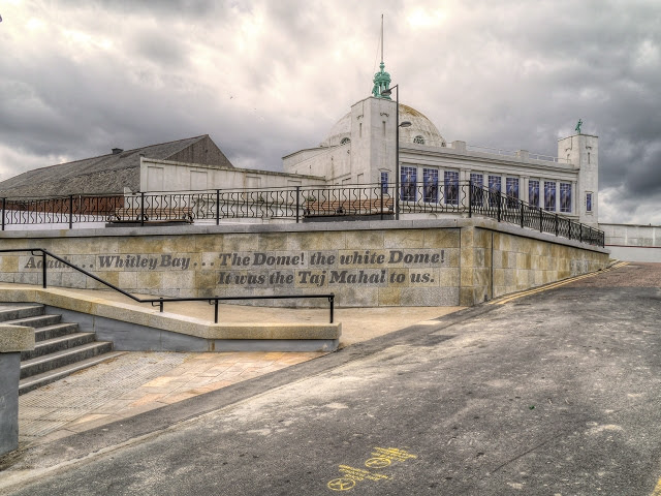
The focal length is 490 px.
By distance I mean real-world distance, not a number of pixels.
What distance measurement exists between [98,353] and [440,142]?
142 ft

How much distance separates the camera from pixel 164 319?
9742 mm

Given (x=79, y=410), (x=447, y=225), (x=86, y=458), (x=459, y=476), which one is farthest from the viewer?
(x=447, y=225)

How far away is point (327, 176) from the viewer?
1533 inches

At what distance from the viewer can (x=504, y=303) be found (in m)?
13.0

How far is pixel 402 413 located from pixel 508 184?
40.4m

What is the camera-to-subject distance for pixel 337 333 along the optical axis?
29.9ft

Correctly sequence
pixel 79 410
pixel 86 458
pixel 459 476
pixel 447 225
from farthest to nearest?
pixel 447 225
pixel 79 410
pixel 86 458
pixel 459 476

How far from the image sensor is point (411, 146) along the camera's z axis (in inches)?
1479

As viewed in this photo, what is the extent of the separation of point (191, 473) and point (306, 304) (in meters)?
9.82

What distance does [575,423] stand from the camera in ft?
15.9

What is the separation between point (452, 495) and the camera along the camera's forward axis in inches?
144

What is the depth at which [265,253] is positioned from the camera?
14516 millimetres

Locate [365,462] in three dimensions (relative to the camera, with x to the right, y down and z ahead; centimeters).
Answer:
(30, 188, 432)

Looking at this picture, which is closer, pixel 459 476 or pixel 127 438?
pixel 459 476

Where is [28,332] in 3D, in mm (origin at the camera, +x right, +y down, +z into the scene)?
(-3377, 941, 5508)

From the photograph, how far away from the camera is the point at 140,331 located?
9.88 metres

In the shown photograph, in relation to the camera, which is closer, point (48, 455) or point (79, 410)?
point (48, 455)

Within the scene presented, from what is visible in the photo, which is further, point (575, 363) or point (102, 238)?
point (102, 238)

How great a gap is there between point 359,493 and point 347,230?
1048 cm

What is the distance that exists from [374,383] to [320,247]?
7.77 metres

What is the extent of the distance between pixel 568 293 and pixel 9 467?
13.5 m

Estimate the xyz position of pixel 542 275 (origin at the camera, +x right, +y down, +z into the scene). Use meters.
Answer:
(7.24, 0.93, 16.80)
